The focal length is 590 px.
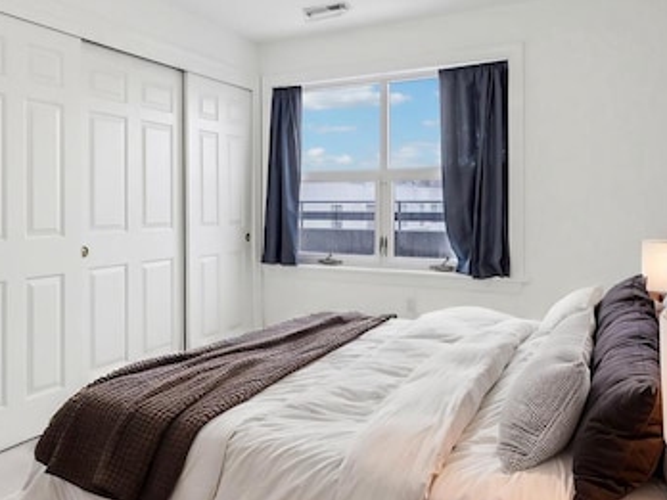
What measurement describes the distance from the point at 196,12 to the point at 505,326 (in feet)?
9.39

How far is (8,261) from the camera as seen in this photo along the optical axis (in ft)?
9.44

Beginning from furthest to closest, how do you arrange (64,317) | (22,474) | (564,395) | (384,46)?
(384,46) → (64,317) → (22,474) → (564,395)

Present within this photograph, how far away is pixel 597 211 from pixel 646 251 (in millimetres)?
698

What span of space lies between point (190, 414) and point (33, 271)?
169 centimetres

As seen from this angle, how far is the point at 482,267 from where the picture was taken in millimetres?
4068

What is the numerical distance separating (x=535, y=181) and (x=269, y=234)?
6.66ft

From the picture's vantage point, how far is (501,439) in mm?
1618

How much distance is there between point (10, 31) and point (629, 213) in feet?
11.9

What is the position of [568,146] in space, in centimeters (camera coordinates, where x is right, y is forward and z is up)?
(149, 385, 67)

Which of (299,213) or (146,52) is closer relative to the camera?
(146,52)

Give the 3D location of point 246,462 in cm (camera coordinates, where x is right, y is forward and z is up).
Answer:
(-24, 166, -58)

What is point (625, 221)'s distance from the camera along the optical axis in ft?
12.3

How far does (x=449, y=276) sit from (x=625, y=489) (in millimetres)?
2843

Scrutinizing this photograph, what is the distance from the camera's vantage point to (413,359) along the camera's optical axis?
2.47m

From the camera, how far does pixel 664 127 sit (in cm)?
360

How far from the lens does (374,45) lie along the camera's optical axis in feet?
14.1

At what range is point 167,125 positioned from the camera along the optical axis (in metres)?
3.93

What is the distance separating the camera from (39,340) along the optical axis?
3.08 meters

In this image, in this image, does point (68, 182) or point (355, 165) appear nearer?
point (68, 182)

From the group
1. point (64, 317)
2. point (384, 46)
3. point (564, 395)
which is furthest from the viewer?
point (384, 46)

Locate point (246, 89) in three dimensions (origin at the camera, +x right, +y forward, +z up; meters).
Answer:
(-0.70, 4.64, 1.30)

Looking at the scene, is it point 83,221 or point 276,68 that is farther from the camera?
point 276,68
